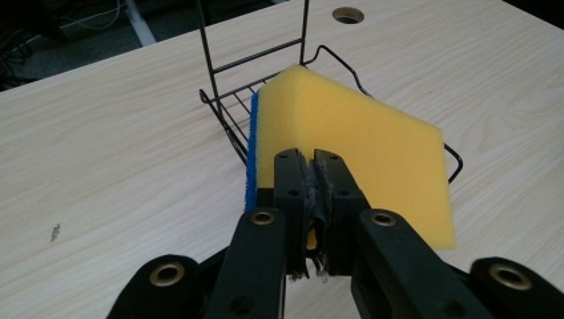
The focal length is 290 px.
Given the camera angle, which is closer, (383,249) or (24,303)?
(383,249)

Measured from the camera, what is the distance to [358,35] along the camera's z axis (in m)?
0.41

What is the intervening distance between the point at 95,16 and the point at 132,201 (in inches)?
69.03

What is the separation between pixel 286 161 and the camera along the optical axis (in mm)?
102

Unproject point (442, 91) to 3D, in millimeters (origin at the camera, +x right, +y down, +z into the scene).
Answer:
(198, -83, 351)

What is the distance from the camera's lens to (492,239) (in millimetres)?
245

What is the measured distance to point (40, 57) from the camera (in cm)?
135.4

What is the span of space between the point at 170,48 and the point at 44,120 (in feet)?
0.56

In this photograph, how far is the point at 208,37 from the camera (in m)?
0.40

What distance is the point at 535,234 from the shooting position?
9.77 inches

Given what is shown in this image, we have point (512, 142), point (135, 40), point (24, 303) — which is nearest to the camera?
point (24, 303)

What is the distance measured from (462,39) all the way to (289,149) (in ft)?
1.41

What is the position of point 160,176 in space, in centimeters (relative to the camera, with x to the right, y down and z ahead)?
(-11.6, 1.7, 27.6)

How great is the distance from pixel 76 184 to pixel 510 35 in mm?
594

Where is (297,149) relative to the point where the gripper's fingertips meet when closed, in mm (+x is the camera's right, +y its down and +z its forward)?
(-4, -11, 7)

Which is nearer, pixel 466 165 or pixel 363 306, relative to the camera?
pixel 363 306

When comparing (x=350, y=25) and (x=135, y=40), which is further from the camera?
(x=135, y=40)

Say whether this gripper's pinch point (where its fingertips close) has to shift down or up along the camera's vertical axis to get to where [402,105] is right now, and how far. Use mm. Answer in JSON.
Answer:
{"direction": "up", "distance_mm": 69}

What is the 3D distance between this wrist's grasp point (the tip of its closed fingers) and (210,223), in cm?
16.2

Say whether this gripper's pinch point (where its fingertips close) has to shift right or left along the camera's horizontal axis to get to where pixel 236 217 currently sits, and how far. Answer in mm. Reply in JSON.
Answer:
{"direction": "left", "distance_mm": 50}

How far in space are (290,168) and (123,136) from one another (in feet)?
0.88

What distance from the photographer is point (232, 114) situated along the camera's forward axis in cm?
32.1

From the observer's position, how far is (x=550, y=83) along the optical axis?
365 millimetres

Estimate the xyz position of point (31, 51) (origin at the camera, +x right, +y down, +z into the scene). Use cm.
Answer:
(-120.4, -52.1, 138.0)

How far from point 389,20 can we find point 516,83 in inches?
7.58

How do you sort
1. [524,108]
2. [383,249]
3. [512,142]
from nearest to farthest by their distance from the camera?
[383,249]
[512,142]
[524,108]

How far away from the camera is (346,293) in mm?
220
